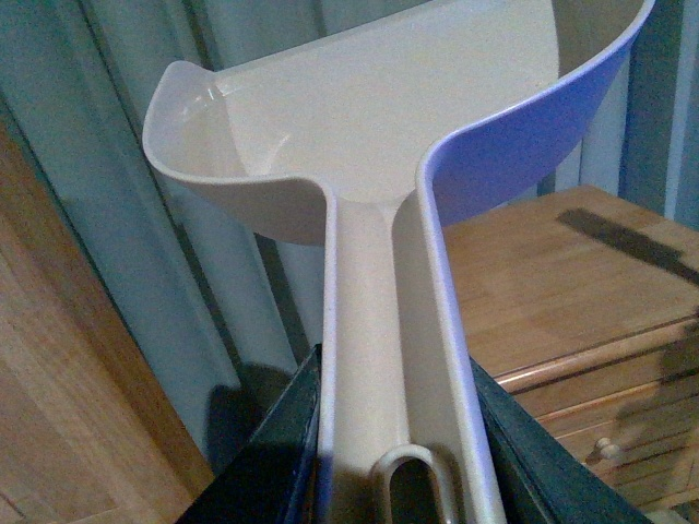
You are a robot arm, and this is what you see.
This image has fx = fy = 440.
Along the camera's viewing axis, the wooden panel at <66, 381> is 32 centimeters out.
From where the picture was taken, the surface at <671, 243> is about 57 centimeters away.
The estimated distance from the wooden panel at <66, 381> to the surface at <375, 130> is 29 centimeters.
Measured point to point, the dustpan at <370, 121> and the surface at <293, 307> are 61 centimeters apart.
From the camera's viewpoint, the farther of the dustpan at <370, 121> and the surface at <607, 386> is the surface at <607, 386>.
